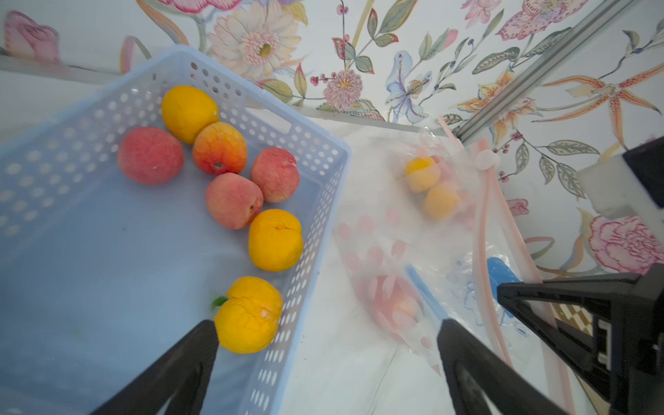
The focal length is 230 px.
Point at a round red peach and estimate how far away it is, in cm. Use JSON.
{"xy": [150, 154], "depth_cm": 23.6}
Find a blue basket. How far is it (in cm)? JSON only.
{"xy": [118, 257], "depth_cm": 22.5}
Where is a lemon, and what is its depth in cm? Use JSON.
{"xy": [190, 110], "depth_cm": 27.2}
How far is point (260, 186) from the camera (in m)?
0.294
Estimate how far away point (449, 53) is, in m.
0.503
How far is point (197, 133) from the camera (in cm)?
28.5
